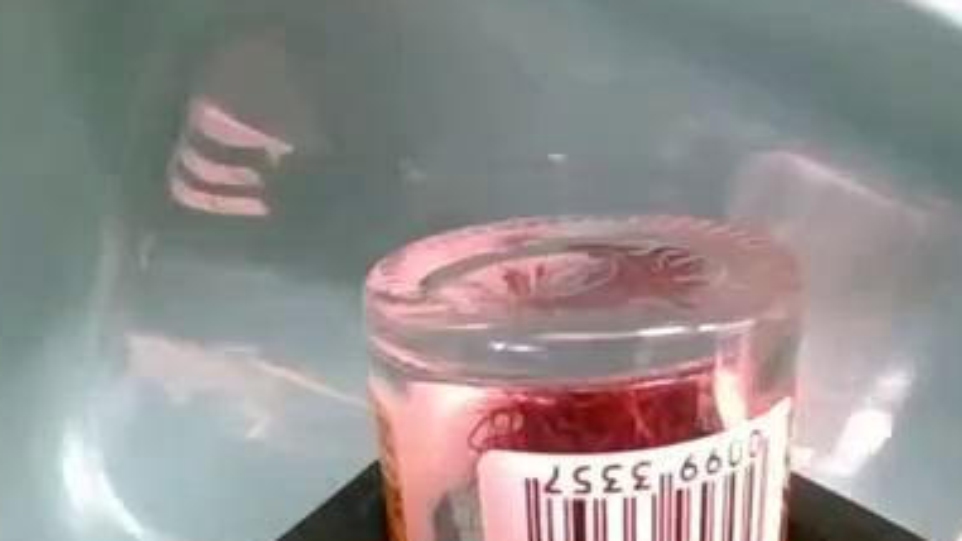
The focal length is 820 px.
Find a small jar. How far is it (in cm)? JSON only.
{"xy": [584, 337], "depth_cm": 6.8}
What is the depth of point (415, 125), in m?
0.13
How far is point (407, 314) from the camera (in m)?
0.08
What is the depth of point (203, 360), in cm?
13.9
